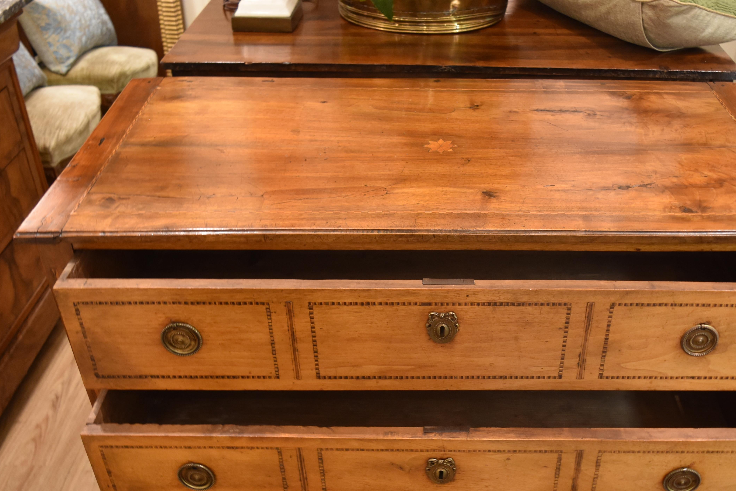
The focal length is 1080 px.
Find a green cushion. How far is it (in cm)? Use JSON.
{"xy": [108, 68], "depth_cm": 405.6}
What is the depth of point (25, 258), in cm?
312.9
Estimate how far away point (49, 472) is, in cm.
290.3
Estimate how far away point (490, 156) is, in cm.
214.8
